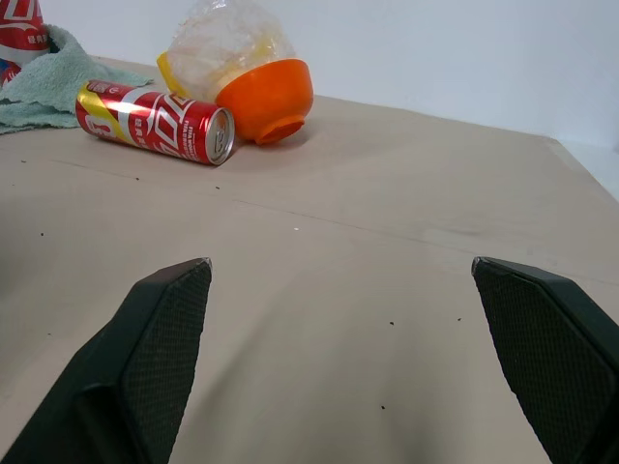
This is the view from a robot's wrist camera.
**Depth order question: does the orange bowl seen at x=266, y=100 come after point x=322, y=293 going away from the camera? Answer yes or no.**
Yes.

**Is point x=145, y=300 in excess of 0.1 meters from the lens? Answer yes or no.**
No.

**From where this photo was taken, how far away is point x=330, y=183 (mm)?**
335 millimeters from the camera.

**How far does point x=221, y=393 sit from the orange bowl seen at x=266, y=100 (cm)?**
Somewhere around 29 centimeters.

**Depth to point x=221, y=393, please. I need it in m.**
Roughly 0.16 meters.

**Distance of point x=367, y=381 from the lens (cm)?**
Point x=367, y=381 sits about 17 centimeters away.

